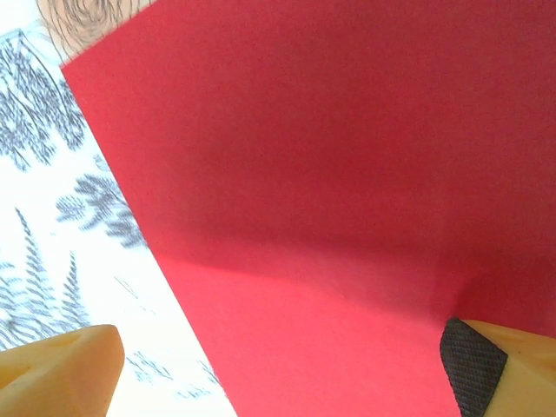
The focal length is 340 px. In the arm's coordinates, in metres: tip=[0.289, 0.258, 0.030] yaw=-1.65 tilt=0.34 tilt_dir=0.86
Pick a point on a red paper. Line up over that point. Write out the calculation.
Red paper: pixel (334, 168)
Where the gripper would land: (299, 304)
Error right in the image ~ 0.010 m
Error up in the image ~ 0.045 m
Image right, in the arm's axes = (cos(yaw), sin(yaw)) = (cos(-1.65), sin(-1.65)) = (-0.079, -0.997)
Image up, in the arm's axes = (-sin(yaw), cos(yaw)) = (0.997, -0.079)
Move = error right * image right + error up * image up = 0.010 * (-0.079, -0.997) + 0.045 * (0.997, -0.079) = (0.044, -0.014) m
New position = tip + move = (0.289, 0.258) + (0.044, -0.014) = (0.333, 0.244) m
Distance to move = sqrt(0.044**2 + (-0.014)**2) = 0.046 m
Already lined up (within 0.02 m)? 0.046 >= 0.02, so no
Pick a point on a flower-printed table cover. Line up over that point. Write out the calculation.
Flower-printed table cover: pixel (80, 268)
Where the gripper would land: (299, 304)
Error right in the image ~ -0.087 m
Error up in the image ~ 0.005 m
Image right, in the arm's axes = (cos(yaw), sin(yaw)) = (cos(-1.65), sin(-1.65)) = (-0.079, -0.997)
Image up, in the arm's axes = (-sin(yaw), cos(yaw)) = (0.997, -0.079)
Move = error right * image right + error up * image up = -0.087 * (-0.079, -0.997) + 0.005 * (0.997, -0.079) = (0.012, 0.086) m
New position = tip + move = (0.289, 0.258) + (0.012, 0.086) = (0.301, 0.344) m
Distance to move = sqrt(0.012**2 + 0.086**2) = 0.087 m
Already lined up (within 0.02 m)? 0.087 >= 0.02, so no
